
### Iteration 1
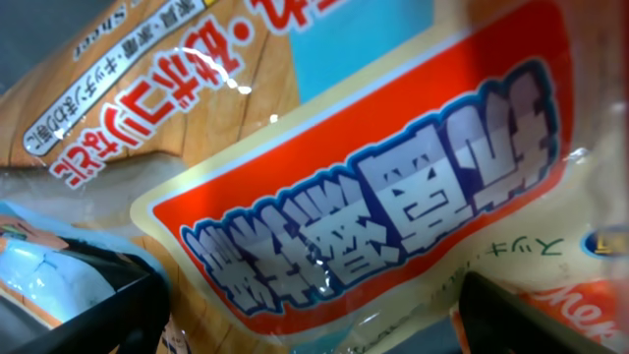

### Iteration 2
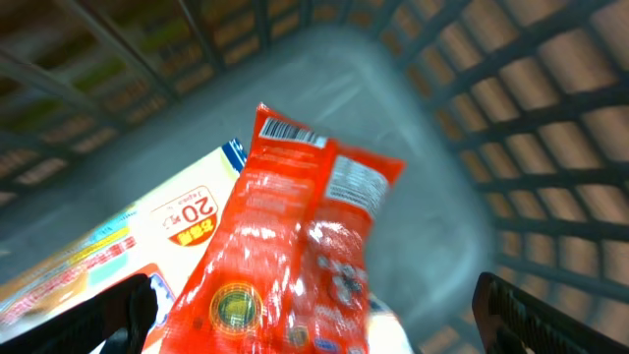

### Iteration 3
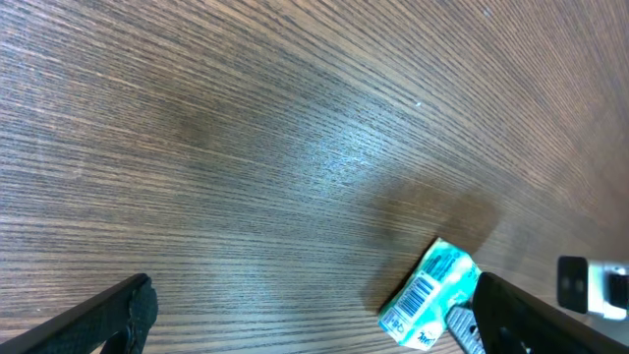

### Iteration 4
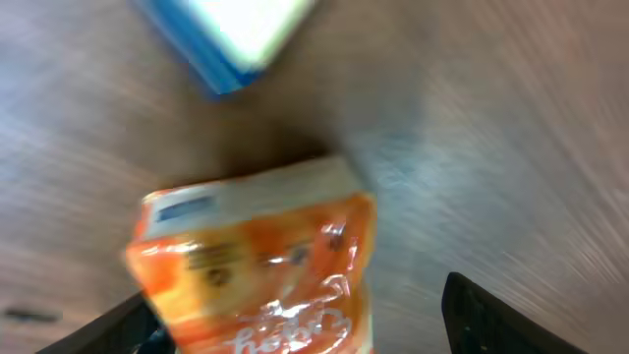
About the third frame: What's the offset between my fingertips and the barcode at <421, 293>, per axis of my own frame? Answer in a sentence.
Move the gripper 2.8 in to the right, 3.5 in down and 3.3 in forward.
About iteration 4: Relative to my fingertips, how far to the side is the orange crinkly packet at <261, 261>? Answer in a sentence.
That's 0.4 in to the left.
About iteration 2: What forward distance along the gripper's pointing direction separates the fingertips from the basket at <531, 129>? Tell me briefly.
About 3.2 in.
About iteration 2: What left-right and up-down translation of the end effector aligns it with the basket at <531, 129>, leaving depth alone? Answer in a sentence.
Adjust 4.3 in to the right and 1.0 in up.
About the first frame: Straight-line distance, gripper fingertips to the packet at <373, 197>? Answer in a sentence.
I'd put it at 1.7 in.
